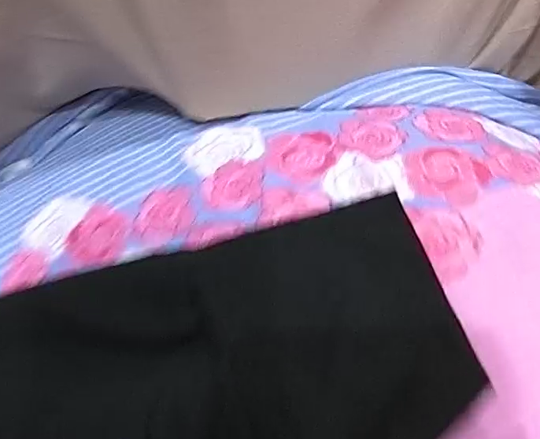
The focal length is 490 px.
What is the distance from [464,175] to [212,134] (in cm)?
12.2

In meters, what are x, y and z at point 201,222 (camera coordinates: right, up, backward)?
(-0.029, -0.001, -0.201)

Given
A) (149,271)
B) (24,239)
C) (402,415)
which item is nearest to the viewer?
(402,415)

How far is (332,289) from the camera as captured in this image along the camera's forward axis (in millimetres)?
159

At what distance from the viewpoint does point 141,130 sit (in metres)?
0.255

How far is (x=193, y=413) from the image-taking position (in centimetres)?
14.3

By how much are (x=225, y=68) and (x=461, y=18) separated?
4.74 inches

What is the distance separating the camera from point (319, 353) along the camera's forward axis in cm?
14.5

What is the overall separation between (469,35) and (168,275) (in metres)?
0.192

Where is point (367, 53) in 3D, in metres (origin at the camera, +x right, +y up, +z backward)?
(0.045, 0.083, -0.226)

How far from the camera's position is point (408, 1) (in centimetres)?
20.6

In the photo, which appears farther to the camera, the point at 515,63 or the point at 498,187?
the point at 515,63

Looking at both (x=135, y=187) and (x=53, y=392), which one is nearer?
(x=53, y=392)

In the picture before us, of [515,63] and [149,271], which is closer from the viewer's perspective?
[149,271]

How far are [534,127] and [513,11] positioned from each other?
0.068 metres

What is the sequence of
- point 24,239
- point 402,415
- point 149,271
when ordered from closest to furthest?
point 402,415 → point 149,271 → point 24,239

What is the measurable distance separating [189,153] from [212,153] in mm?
12

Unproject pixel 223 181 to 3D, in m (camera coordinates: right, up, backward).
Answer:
(-0.021, 0.017, -0.215)

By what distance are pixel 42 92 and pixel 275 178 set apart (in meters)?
0.139

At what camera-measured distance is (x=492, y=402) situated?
0.126 metres

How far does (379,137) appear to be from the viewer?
217mm

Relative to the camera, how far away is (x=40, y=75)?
22.4cm

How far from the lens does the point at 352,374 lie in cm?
13.9
